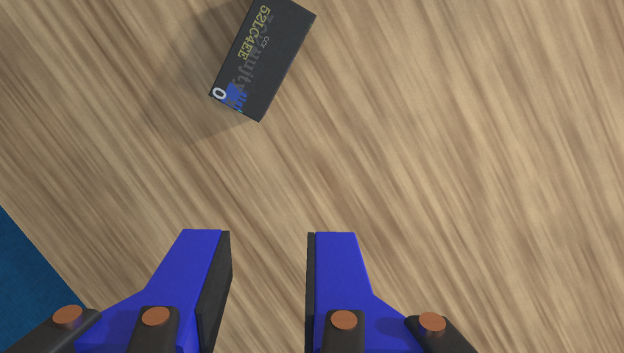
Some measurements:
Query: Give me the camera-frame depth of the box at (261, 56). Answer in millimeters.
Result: 222 millimeters
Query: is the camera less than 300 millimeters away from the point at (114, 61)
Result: Yes
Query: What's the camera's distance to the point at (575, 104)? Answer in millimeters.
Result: 248 millimeters
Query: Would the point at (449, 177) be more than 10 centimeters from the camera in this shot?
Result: Yes
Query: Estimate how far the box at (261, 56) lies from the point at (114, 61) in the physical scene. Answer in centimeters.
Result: 9 centimeters
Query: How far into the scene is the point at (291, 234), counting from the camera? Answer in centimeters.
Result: 28 centimeters
